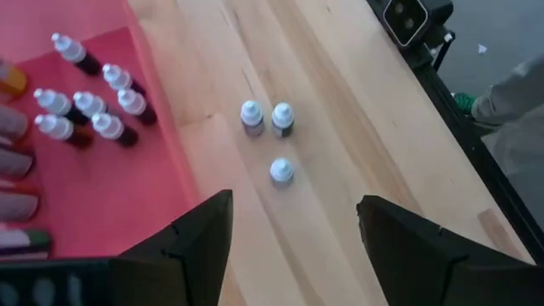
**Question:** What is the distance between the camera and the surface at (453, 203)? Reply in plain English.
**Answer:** It's 246 mm away.

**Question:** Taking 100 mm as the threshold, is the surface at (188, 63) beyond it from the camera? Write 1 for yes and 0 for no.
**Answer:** 1

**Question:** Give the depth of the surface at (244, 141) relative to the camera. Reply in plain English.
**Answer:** 261 mm, roughly.

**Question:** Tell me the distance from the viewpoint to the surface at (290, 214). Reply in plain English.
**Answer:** 244 mm.

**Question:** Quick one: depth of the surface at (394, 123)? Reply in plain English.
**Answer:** Roughly 267 mm.

